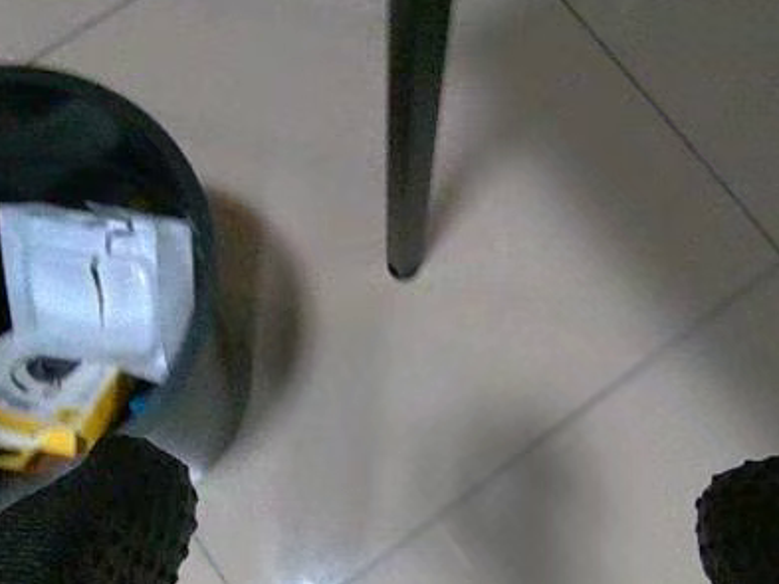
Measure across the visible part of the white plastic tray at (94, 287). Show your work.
True size ~ 10.2 cm
Opposite edges: (92, 361), (97, 206)
Size in the image = sqrt((97 - 92)**2 + (361 - 206)**2) = 155 px
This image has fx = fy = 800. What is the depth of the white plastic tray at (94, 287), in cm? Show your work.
Depth = focal length * true size / size in the image = 800 * 10.2 / 155 = 52.6 cm
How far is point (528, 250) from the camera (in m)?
0.673
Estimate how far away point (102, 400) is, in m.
0.533
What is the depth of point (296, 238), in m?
0.674
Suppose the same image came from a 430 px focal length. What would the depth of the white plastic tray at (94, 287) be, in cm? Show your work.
Depth = focal length * true size / size in the image = 430 * 10.2 / 155 = 28.3 cm
